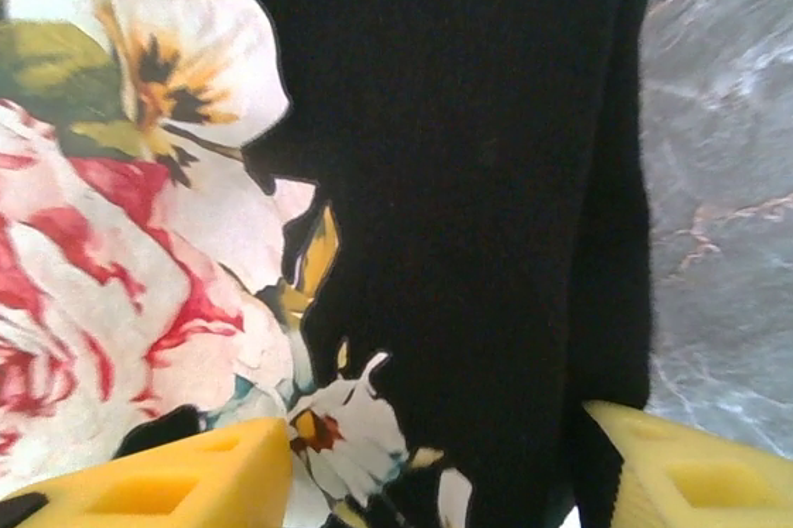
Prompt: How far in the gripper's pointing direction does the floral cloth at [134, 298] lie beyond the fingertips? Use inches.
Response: 0.3 in

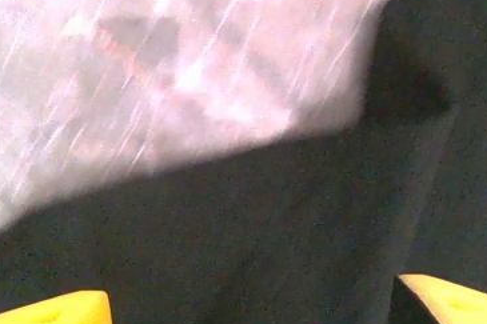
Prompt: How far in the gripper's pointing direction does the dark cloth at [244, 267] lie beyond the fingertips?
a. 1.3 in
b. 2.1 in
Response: b. 2.1 in

